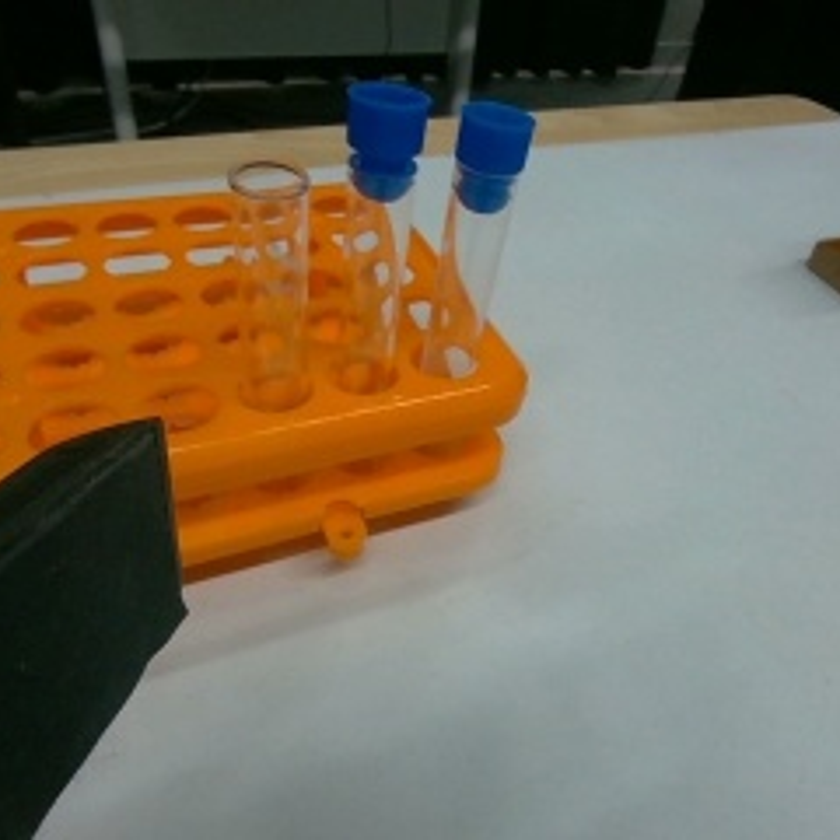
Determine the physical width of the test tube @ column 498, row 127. 0.5 inches
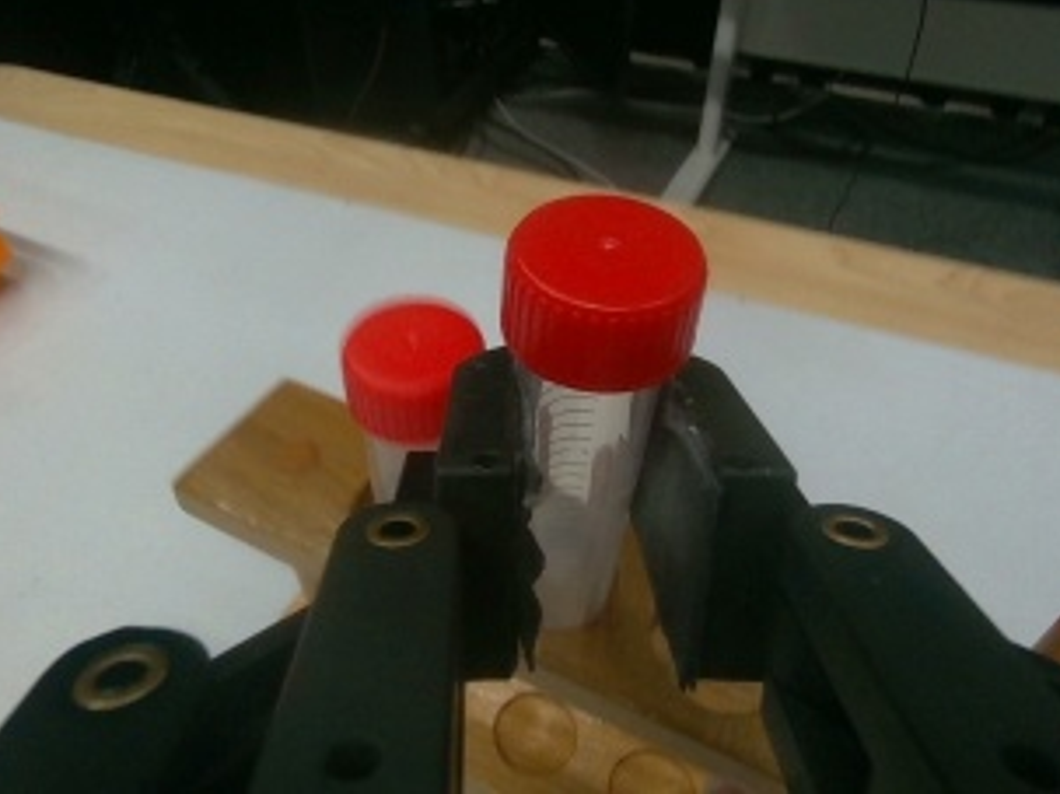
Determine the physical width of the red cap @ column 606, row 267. 0.7 inches
